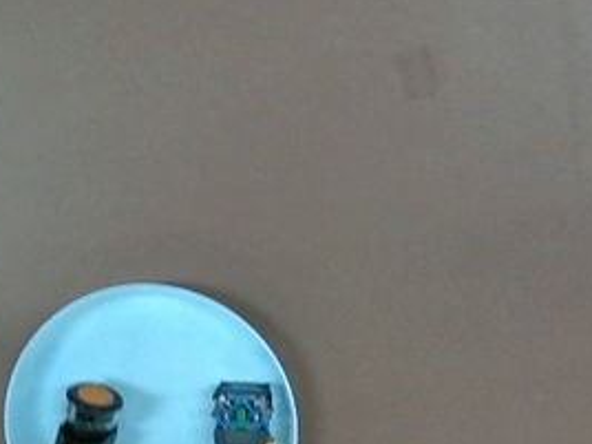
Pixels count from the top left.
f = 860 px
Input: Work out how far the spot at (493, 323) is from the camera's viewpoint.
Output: Looks like 53.3cm.
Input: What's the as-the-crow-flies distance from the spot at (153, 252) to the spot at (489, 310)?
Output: Estimated: 21.4cm.
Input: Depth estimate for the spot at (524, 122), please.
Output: About 52.4cm.
